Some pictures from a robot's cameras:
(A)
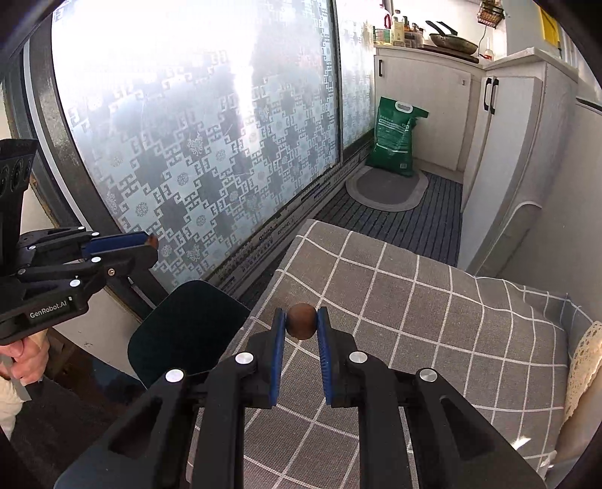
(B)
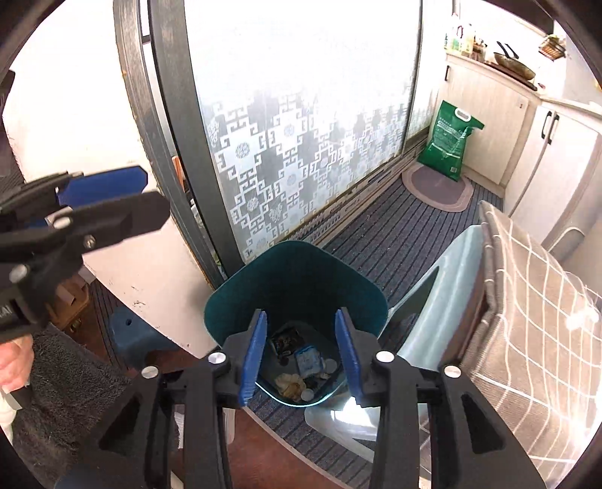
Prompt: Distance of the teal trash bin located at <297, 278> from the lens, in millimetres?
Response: I'd say 454 millimeters.

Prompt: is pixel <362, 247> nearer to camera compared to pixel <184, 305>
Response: No

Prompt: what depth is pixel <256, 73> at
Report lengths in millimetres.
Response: Close to 272 millimeters.

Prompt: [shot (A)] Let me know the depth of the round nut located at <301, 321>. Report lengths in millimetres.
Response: It's 114 millimeters away.

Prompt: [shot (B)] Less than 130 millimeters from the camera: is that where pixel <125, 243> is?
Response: No

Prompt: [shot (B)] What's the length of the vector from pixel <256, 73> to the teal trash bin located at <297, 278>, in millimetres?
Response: ~380 millimeters

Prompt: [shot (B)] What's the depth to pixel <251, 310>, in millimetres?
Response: 435 millimeters or so.

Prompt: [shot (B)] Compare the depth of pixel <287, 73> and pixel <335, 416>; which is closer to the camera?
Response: Pixel <335, 416> is nearer the lens.

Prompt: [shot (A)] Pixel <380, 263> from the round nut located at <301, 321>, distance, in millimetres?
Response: About 93 millimeters.

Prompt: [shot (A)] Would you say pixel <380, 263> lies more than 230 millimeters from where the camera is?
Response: No

